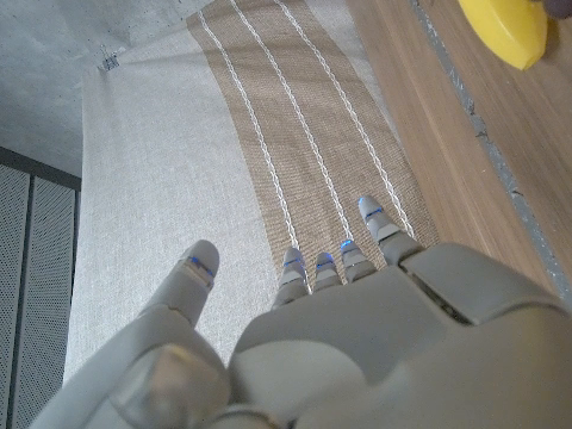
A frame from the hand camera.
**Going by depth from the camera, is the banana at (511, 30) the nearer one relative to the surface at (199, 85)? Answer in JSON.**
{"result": true}

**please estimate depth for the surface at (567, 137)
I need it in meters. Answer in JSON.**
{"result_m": 0.147}

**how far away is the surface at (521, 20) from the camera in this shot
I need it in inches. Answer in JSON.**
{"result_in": 5.4}

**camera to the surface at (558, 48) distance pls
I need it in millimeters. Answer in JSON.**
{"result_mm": 138}

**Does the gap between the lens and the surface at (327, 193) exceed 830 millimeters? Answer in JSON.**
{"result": false}

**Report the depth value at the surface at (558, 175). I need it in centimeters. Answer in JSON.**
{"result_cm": 16.2}

